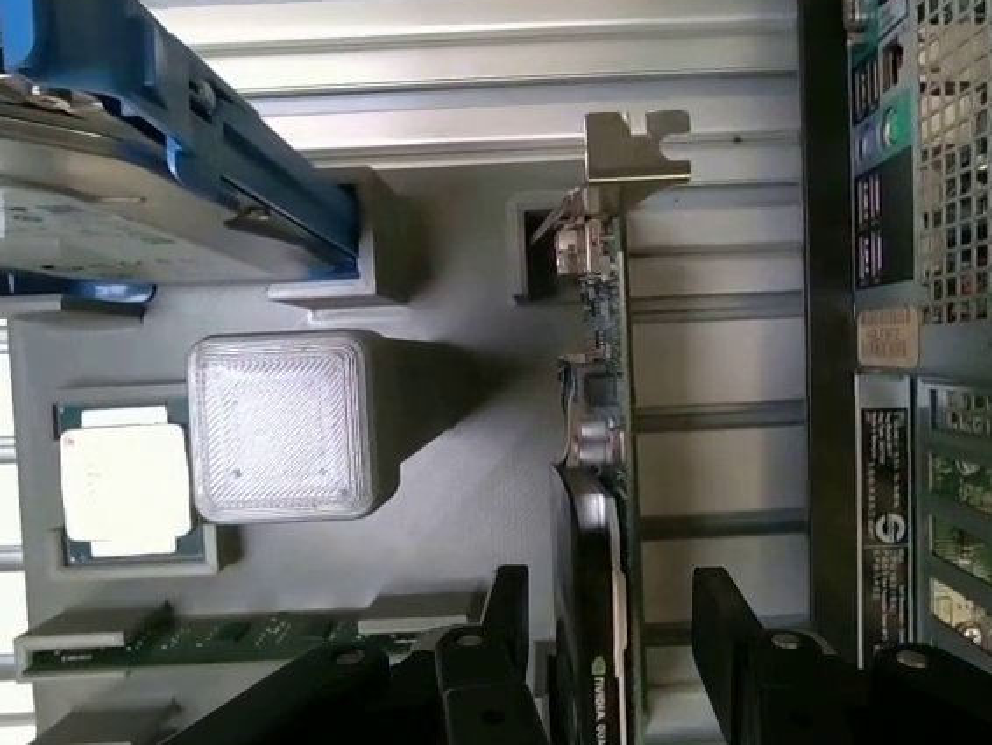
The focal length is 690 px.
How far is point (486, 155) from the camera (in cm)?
24.6
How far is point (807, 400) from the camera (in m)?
0.232
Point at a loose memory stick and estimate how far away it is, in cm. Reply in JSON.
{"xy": [195, 640], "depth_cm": 22.7}
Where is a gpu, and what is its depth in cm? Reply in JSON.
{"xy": [596, 475], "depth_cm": 17.4}
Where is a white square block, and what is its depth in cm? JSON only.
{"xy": [283, 426], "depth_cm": 10.1}
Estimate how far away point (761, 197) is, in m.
0.246
